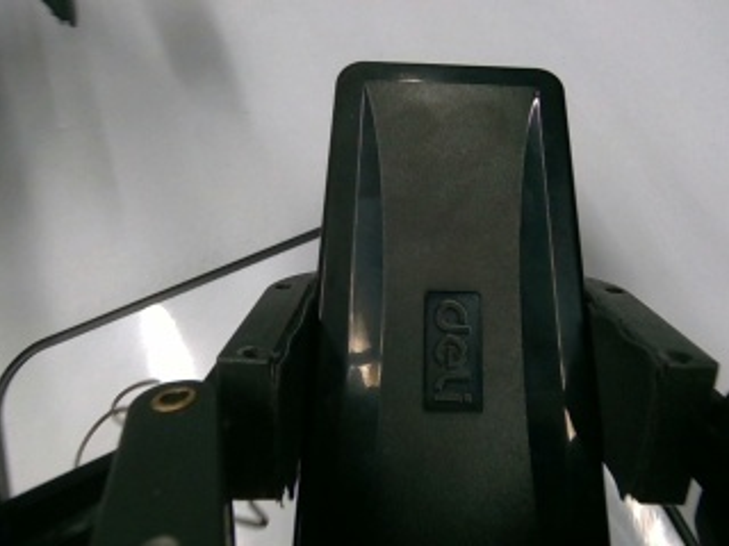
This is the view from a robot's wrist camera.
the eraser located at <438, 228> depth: 0.081 m
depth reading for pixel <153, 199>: 0.176 m
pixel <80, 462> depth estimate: 0.141 m
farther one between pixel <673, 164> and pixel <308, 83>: Pixel <308, 83>
